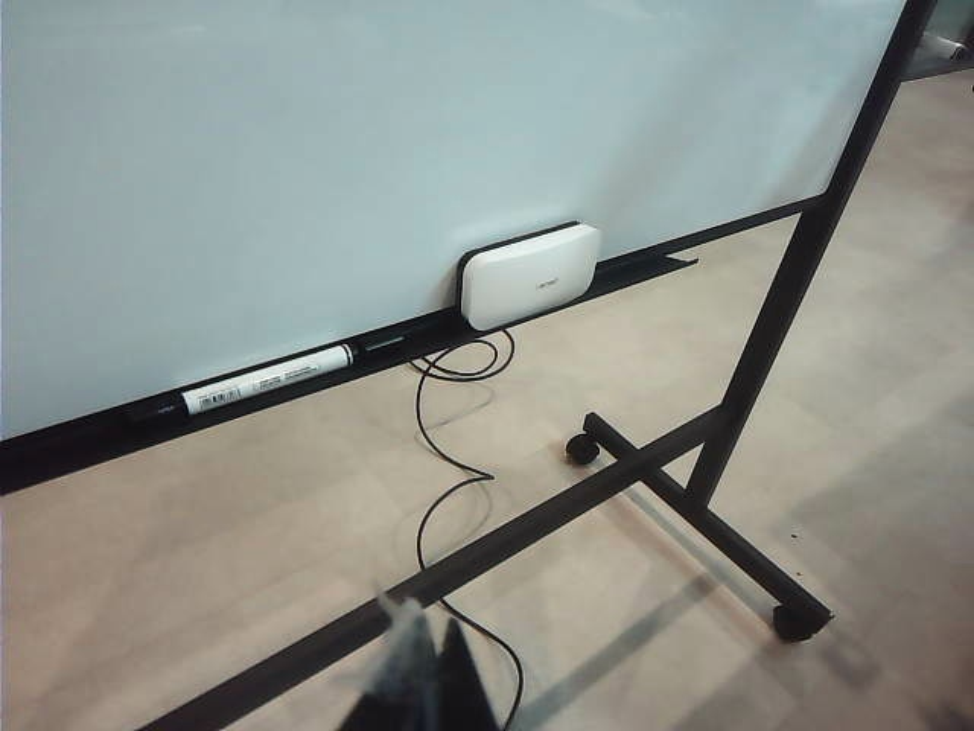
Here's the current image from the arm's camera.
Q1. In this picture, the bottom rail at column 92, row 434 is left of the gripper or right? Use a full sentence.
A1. For alignment with the bottom rail at column 92, row 434, the direction of travel is left.

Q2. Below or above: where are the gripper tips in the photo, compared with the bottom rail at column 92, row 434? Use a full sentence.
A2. In the photo, the gripper tips are below the bottom rail at column 92, row 434.

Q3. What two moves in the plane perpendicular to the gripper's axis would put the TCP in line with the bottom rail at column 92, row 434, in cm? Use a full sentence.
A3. The in-plane displacement from the gripper axis to the bottom rail at column 92, row 434 amounts to 21.9 cm to the left and 14.0 cm down.

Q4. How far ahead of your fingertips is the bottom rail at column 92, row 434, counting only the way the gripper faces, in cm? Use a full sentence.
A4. Depth-wise, along the approach, the bottom rail at column 92, row 434 lies in front of the fingers by 25.2 cm.

